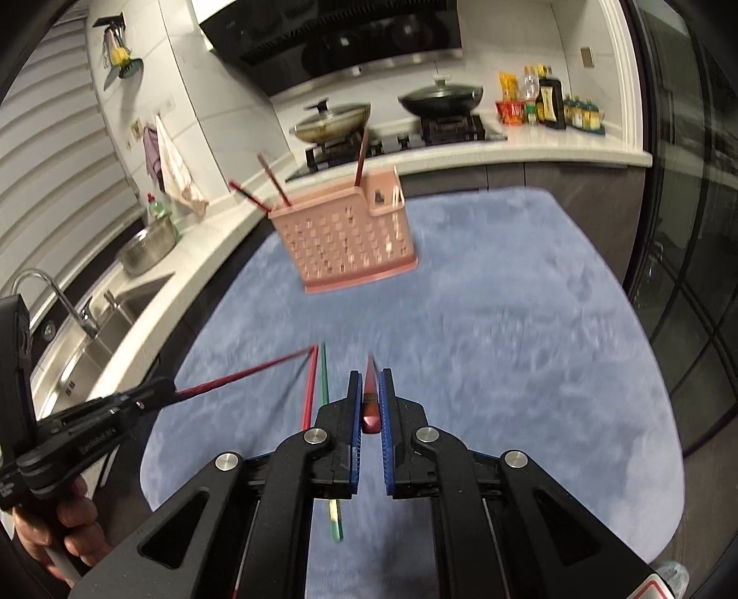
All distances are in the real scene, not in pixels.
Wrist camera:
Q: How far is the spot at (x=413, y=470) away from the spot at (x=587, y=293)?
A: 359 mm
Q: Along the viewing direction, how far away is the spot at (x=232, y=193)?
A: 846 mm
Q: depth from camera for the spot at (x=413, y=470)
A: 68 mm
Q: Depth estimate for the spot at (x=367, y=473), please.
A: 232 mm
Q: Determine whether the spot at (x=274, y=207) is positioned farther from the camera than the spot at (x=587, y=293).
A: Yes
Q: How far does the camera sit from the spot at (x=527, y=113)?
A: 826 mm
